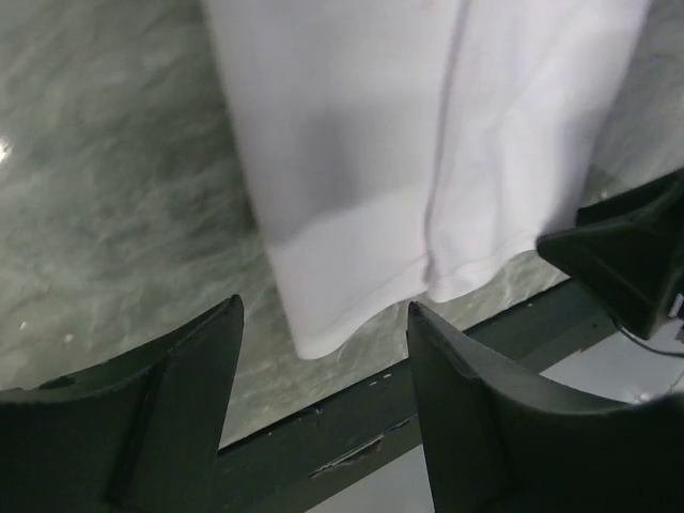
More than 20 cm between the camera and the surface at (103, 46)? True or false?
False.
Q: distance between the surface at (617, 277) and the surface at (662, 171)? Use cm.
15.8 cm.
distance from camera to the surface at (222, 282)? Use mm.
181 mm.
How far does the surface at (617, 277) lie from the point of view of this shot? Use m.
0.216 m.
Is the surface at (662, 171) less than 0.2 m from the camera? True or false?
False.
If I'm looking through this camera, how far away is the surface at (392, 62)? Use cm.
16.2 cm.
